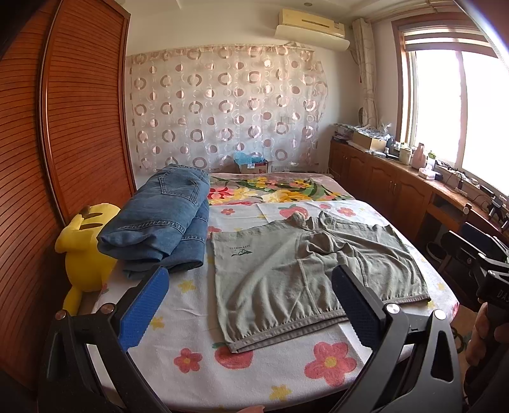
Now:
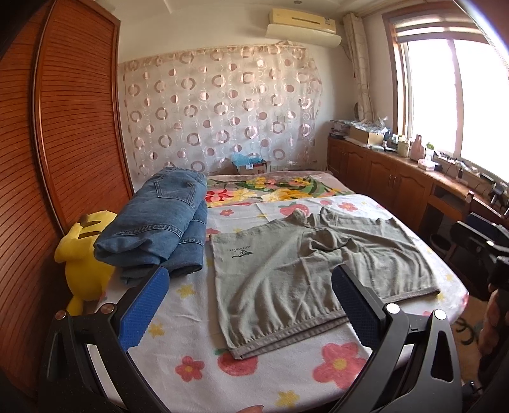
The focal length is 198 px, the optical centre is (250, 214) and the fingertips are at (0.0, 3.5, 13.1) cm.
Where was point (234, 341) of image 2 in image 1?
[232, 336]
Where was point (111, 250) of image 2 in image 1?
[115, 244]
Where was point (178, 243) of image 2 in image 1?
[181, 240]
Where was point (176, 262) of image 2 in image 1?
[178, 258]
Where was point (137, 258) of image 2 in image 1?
[140, 252]
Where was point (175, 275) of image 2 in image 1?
[177, 270]
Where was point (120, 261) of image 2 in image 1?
[123, 254]
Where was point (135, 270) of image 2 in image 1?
[137, 264]
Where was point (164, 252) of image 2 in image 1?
[167, 247]
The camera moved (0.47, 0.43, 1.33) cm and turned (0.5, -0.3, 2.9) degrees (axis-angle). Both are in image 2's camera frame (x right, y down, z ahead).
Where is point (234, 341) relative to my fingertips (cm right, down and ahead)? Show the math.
Same point in image 1: (232, 336)
Lens distortion: too large to triangulate
Estimated depth ~ 20.5 cm
Right of the camera ~ -1.9 cm
Down from the camera ~ 15.5 cm
From the fingertips = (right, down, depth) - fingertips = (-1.9, 15.5, 20.5) - (0.0, 3.5, 13.1) = (-1.9, 12.0, 7.4) cm
Would closing now pinch that exact spot? no
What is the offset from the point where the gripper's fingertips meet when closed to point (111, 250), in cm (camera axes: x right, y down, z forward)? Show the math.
Same point in image 1: (115, 244)
Lens distortion: too large to triangulate
Estimated depth ~ 25.5 cm
Right of the camera ~ -22.0 cm
Down from the camera ~ 5.8 cm
From the fingertips = (right, down, depth) - fingertips = (-22.0, 5.8, 25.5) - (0.0, 3.5, 13.1) = (-22.0, 2.3, 12.4) cm
Would closing now pinch that exact spot? no
